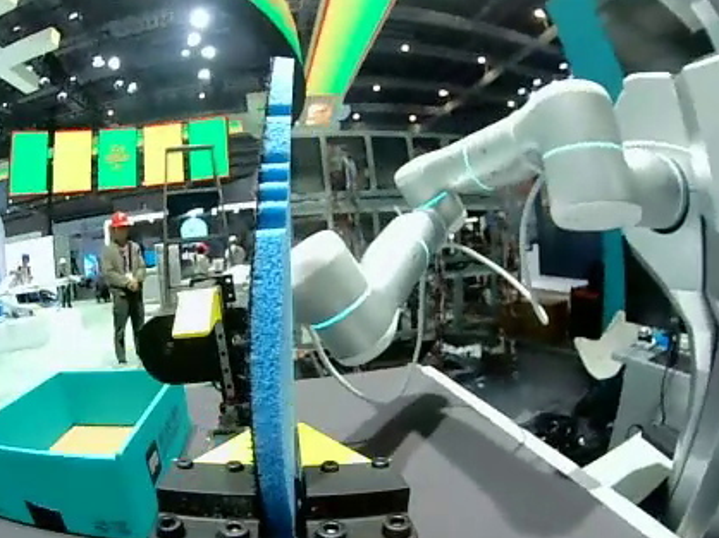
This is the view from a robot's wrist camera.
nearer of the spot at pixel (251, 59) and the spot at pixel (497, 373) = The spot at pixel (497, 373).
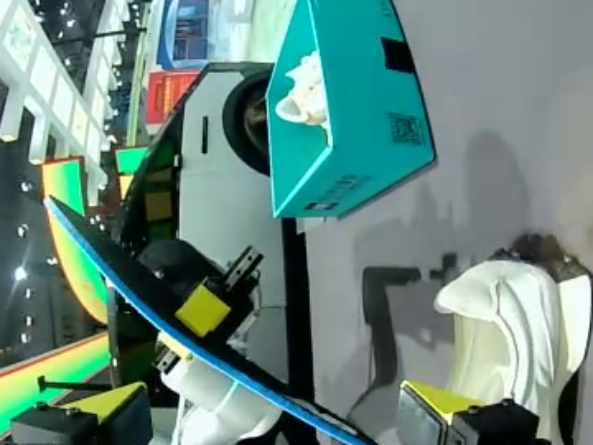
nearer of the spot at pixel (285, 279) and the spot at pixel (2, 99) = The spot at pixel (285, 279).
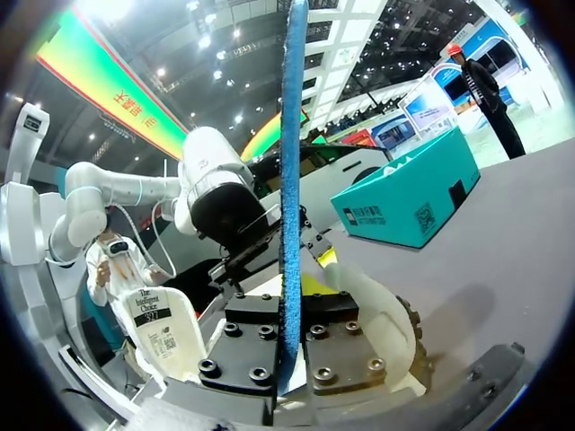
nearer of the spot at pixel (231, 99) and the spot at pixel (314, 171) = The spot at pixel (314, 171).
